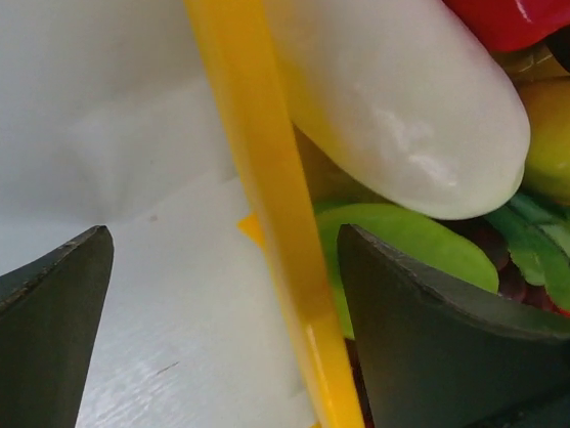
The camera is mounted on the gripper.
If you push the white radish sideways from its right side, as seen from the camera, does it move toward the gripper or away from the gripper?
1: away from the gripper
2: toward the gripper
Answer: 2
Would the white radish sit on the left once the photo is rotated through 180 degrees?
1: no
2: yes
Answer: 2
